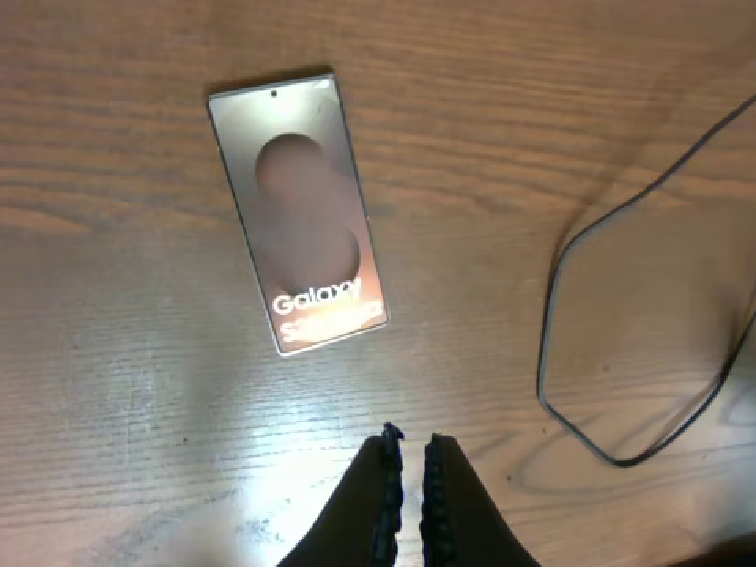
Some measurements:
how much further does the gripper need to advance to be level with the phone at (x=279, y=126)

237 mm

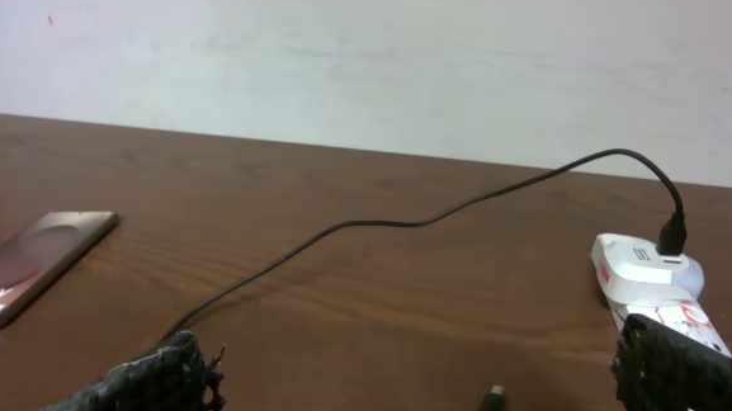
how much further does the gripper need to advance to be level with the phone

255 mm

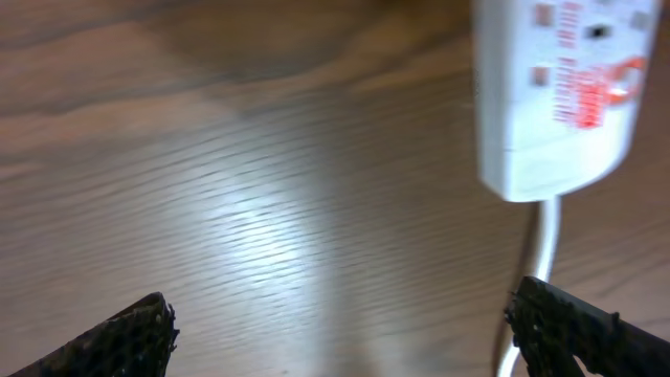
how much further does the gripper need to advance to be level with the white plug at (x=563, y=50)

68 mm

